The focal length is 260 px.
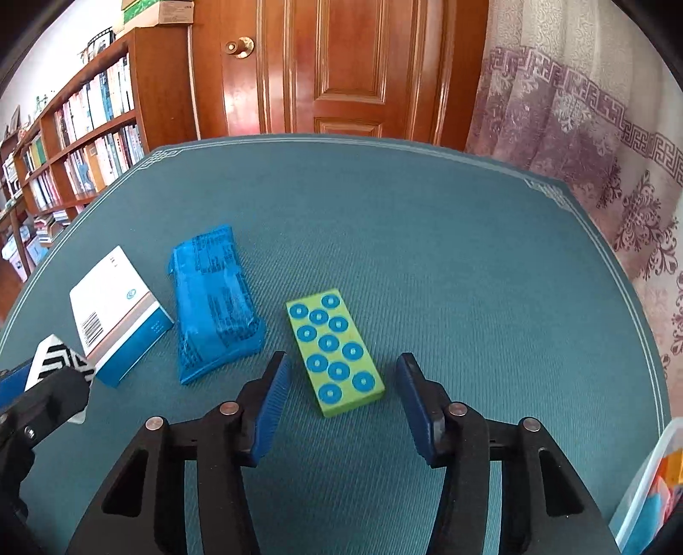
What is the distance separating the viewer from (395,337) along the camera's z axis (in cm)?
13.9

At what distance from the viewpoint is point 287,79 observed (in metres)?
0.541

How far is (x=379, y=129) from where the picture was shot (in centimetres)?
63.5

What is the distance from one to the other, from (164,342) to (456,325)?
0.175 meters

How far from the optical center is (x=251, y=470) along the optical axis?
0.092 m

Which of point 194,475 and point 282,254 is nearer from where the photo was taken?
point 194,475

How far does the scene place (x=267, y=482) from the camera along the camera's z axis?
0.090 meters

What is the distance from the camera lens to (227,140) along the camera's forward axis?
35.0 cm

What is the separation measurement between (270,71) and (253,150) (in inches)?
18.69

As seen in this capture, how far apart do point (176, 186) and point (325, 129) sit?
53.9cm

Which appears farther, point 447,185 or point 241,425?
point 447,185

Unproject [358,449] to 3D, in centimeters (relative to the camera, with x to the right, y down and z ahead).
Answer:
(0.7, 7.2, 10.2)

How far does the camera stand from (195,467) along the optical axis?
0.088 meters

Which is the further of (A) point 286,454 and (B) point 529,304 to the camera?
(B) point 529,304

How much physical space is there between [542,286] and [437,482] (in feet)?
0.540

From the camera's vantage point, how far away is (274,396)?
93 millimetres

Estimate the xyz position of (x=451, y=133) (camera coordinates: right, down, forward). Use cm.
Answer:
(30.7, -43.8, 60.0)
